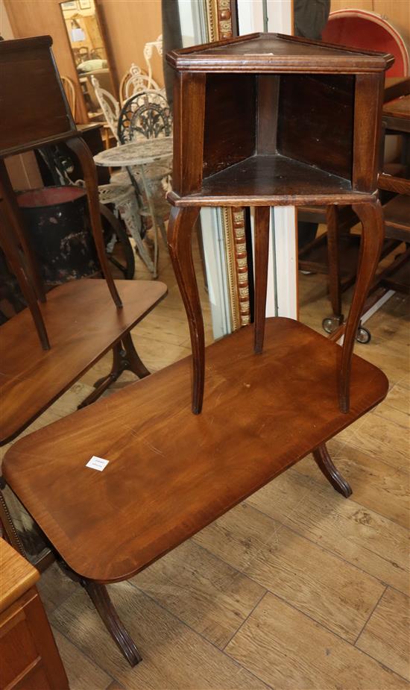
the corner table cabriole leg seen at (361, 288) longest dimension	42 cm
longest side of the corner table shelf seen at (270, 185)	38 cm
the cabinet top seen at (278, 56) actual length	40 cm
the cabinet top seen at (278, 56) distance to camera	139 cm
the corner table shelf seen at (270, 185) distance from the corner table cabriole leg seen at (361, 288)	28 cm
the corner table cabriole leg seen at (361, 288) depth estimate	161 cm
